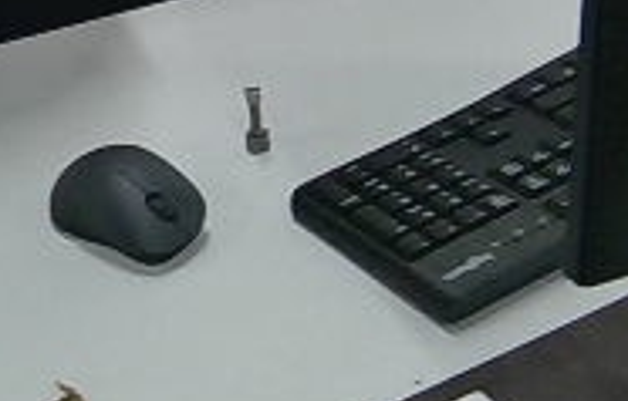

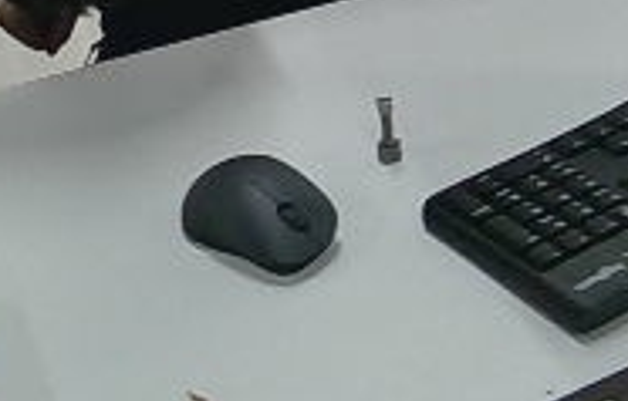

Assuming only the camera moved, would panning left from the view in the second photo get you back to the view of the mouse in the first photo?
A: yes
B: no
B
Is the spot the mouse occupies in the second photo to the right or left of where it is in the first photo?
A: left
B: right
B
